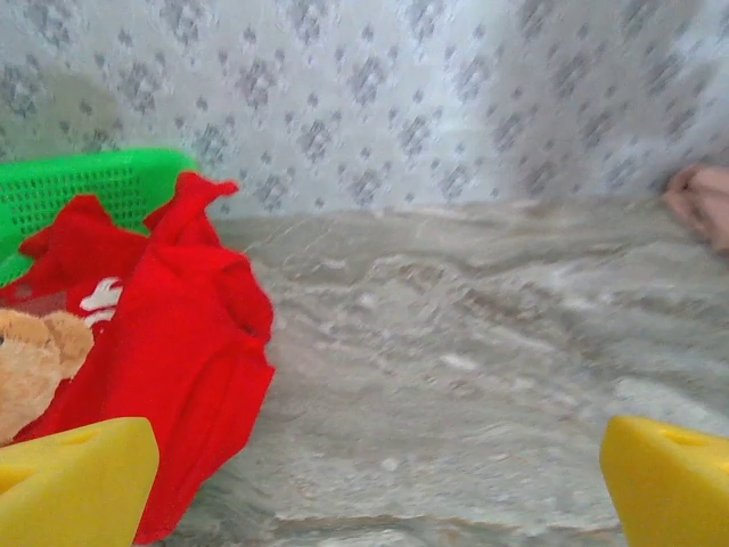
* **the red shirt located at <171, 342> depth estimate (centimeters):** 25.7
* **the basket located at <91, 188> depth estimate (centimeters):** 47.7
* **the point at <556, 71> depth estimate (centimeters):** 49.7
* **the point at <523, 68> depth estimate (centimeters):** 49.0
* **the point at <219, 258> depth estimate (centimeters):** 33.9
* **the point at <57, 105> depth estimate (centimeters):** 44.8
